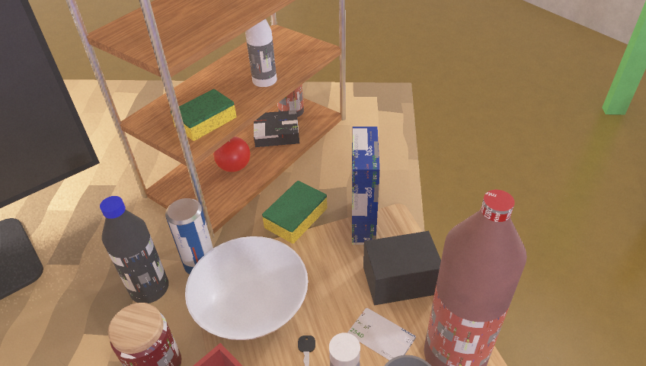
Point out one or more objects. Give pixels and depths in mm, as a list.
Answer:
- key (306, 347): 761 mm
- can (189, 231): 780 mm
- sponge (206, 113): 836 mm
- bottle (261, 54): 895 mm

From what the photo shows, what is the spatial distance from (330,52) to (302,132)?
17.6 cm

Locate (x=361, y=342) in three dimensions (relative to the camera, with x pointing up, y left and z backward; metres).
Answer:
(-0.229, -0.055, -0.766)

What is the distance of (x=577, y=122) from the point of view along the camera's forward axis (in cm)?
255.7

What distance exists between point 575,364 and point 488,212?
143.5cm

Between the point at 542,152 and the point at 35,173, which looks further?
the point at 542,152

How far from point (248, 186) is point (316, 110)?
0.848ft

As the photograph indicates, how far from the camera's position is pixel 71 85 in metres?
1.274

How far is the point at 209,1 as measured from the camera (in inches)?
32.78

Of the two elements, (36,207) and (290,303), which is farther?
(36,207)

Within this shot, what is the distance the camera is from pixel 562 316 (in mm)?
1818

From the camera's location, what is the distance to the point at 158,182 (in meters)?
1.007

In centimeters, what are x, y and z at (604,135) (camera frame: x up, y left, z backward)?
(22.2, -131.1, -248.3)

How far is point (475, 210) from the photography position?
7.134ft

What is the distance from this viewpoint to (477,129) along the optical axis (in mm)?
2546

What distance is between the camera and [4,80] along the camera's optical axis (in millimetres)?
745

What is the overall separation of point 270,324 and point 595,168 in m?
2.014

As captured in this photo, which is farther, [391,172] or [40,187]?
[391,172]
